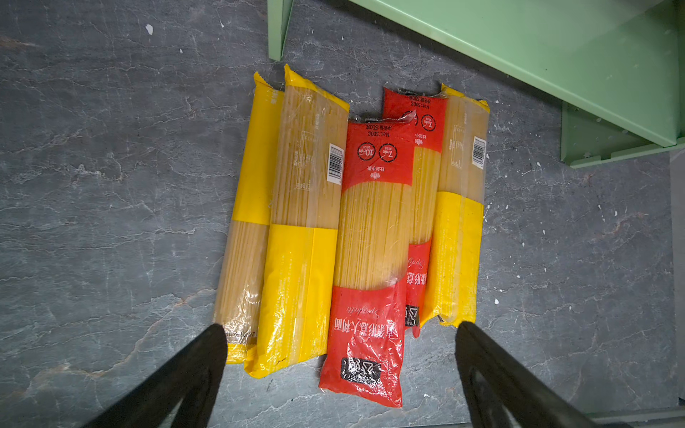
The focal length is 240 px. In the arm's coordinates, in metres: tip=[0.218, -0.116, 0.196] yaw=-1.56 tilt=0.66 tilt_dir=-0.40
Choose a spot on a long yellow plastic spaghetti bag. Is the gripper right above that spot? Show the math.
Long yellow plastic spaghetti bag: pixel (241, 280)
Where the gripper would land: (298, 282)
Gap right in the image ≈ -0.052 m
Gap up in the image ≈ 0.002 m
Image right, in the arm's axes = (cos(yaw), sin(yaw)) = (cos(-1.56), sin(-1.56)) = (0.011, -1.000)
Image up, in the arm's axes = (-sin(yaw), cos(yaw)) = (1.000, 0.011)
Move = gap right × image right + gap up × image up = -0.052 × (0.011, -1.000) + 0.002 × (1.000, 0.011) = (0.001, 0.052) m
New position = tip + move = (0.218, -0.116) + (0.001, 0.052) = (0.219, -0.064) m
Length of the move = √(0.001² + 0.052²) = 0.052 m
Lined up (within 0.02 m)? 0.052 ≥ 0.02, so no
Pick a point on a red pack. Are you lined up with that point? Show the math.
Red pack: pixel (362, 366)
Where the gripper would land: (298, 282)
Gap right in the image ≈ 0.067 m
Gap up in the image ≈ -0.083 m
Image right, in the arm's axes = (cos(yaw), sin(yaw)) = (cos(-1.56), sin(-1.56)) = (0.011, -1.000)
Image up, in the arm's axes = (-sin(yaw), cos(yaw)) = (1.000, 0.011)
Move = gap right × image right + gap up × image up = 0.067 × (0.011, -1.000) + (-0.083) × (1.000, 0.011) = (-0.082, -0.068) m
New position = tip + move = (0.218, -0.116) + (-0.082, -0.068) = (0.136, -0.184) m
Length of the move = √((-0.082)² + (-0.068)²) = 0.107 m
Lined up (within 0.02 m)? 0.107 ≥ 0.02, so no
